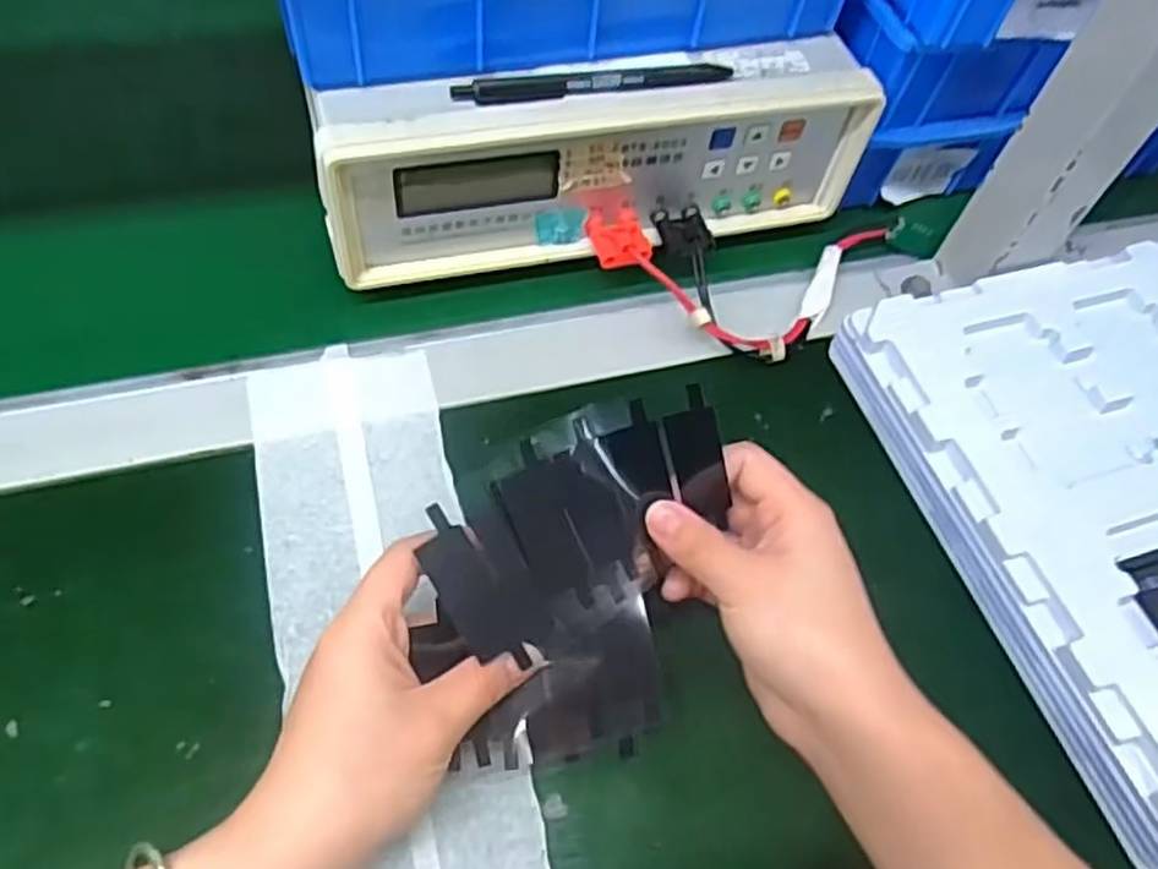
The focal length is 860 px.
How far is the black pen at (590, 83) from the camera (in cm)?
41.3
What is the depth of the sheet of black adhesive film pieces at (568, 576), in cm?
33.1
